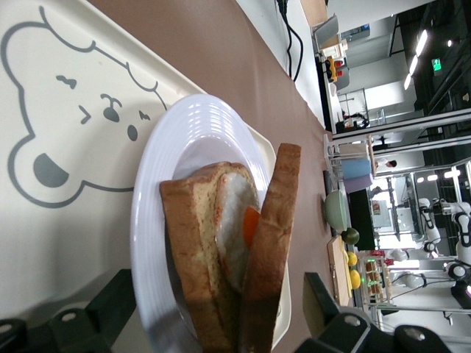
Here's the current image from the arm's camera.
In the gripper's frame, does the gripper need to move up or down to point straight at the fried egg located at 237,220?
up

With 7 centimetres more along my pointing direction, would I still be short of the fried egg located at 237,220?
no

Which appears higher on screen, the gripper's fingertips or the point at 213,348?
the gripper's fingertips

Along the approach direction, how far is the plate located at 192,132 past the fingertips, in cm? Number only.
2.7

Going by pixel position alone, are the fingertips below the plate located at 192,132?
yes

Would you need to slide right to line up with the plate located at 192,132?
no

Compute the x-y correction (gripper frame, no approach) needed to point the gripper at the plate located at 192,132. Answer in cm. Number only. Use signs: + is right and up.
(-1.9, 9.0)

